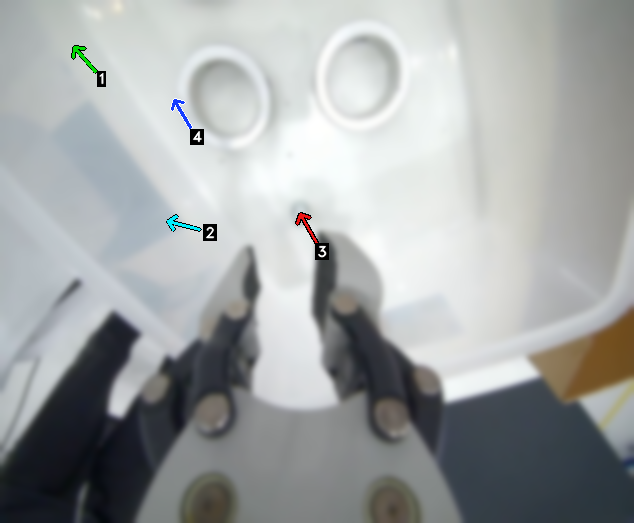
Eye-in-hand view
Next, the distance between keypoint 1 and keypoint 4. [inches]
2.3
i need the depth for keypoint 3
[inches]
6.5
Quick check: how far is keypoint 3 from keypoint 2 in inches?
3.7
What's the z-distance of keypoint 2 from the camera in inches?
6.8
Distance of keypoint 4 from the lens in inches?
5.3
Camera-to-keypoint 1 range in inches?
4.6
